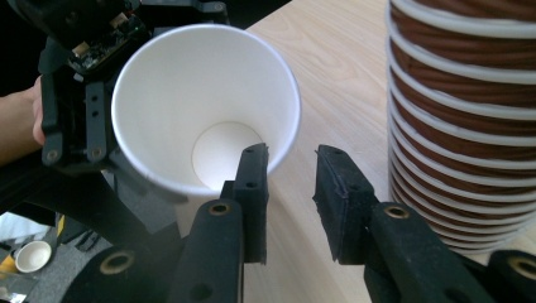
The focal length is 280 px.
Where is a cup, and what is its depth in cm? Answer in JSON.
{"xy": [205, 100], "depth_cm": 18.1}
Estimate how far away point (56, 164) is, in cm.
13.3
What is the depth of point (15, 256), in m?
1.089
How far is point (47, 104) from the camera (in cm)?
14.2
